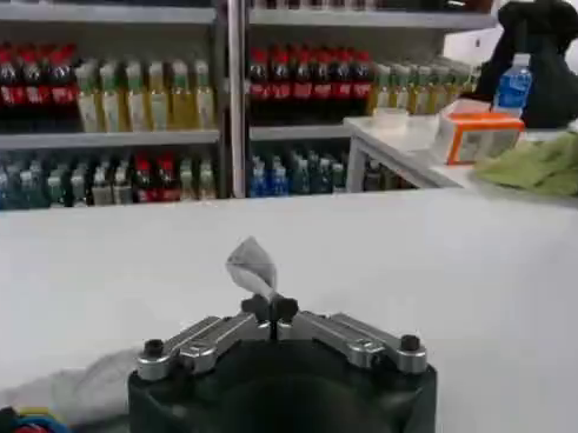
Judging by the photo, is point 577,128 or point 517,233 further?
point 577,128

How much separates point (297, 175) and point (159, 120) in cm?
50.7

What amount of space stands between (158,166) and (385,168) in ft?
2.740

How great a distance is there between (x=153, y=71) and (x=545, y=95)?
114.2 cm

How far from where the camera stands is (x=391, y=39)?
1651 mm

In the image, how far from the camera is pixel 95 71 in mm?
1198

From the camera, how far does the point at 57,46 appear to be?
1.292 meters

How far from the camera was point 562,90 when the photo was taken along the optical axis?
1.138 meters

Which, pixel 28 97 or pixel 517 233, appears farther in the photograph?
pixel 28 97

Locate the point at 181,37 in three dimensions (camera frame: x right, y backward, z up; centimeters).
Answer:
(-40.8, -145.8, 68.0)

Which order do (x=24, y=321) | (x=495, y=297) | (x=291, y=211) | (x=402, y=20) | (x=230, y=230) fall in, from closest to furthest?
(x=24, y=321)
(x=495, y=297)
(x=230, y=230)
(x=291, y=211)
(x=402, y=20)

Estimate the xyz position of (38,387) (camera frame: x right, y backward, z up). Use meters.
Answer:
(-0.184, -0.269, -0.126)

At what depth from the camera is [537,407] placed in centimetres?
28.9

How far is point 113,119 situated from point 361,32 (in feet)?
3.386

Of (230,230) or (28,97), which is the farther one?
(28,97)

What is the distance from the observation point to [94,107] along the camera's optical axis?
1173mm

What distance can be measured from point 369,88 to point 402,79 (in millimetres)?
124

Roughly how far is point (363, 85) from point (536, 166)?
0.779 m

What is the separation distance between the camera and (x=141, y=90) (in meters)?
1.197

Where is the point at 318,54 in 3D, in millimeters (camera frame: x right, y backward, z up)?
(98, -1355, 554)

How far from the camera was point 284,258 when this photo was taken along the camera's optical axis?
1.486 ft

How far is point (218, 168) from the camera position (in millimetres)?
1401

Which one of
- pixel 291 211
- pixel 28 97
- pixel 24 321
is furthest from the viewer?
pixel 28 97
